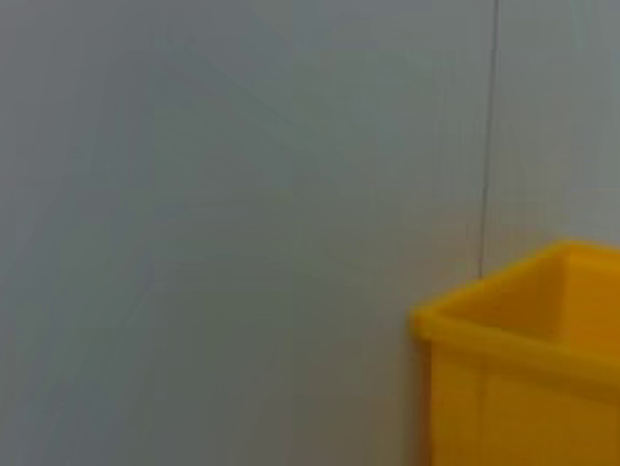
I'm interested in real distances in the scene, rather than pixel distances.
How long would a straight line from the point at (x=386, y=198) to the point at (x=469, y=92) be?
Around 6.6 centimeters, point to point.
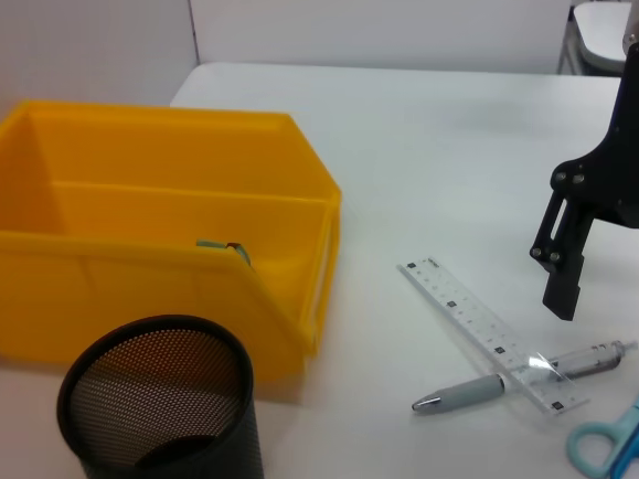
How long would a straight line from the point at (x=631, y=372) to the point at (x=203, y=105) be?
Around 47.3 centimeters, point to point.
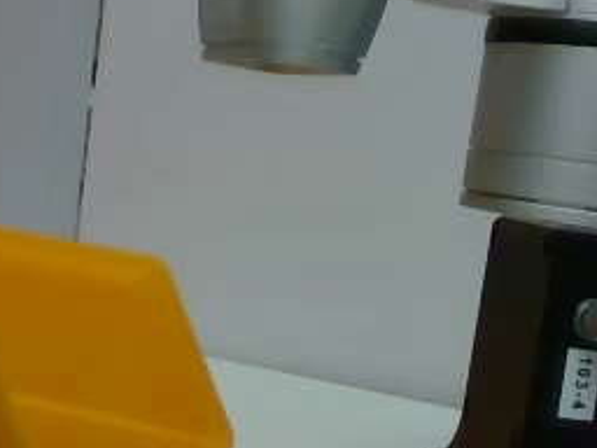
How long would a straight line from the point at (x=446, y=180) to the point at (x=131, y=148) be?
Around 18.9 centimeters, point to point.
